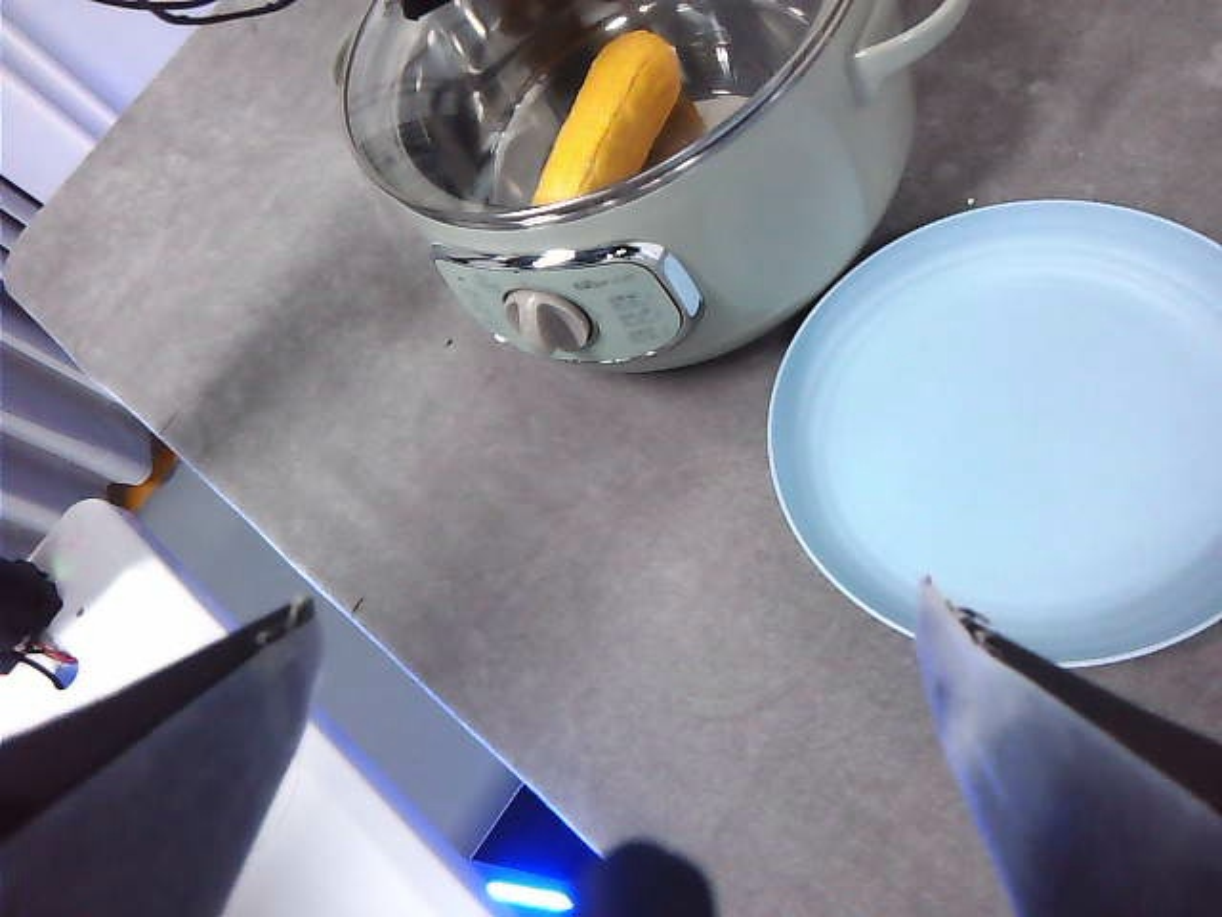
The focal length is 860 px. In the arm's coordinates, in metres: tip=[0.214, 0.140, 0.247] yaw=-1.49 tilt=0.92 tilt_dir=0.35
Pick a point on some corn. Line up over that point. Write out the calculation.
Corn: pixel (610, 113)
Where the gripper would land: (826, 808)
Gap right in the image ≈ -0.056 m
Gap up in the image ≈ 0.298 m
Image right, in the arm's axes = (cos(yaw), sin(yaw)) = (cos(-1.49), sin(-1.49)) = (0.081, -0.997)
Image up, in the arm's axes = (-sin(yaw), cos(yaw)) = (0.997, 0.081)
Move = gap right × image right + gap up × image up = -0.056 × (0.081, -0.997) + 0.298 × (0.997, 0.081) = (0.293, 0.080) m
Target = tip + move = (0.214, 0.140) + (0.293, 0.080) = (0.507, 0.220) m
Length of the move = √(0.293² + 0.080²) = 0.304 m
Lined up already (within 0.02 m)? 0.304 ≥ 0.02, so no
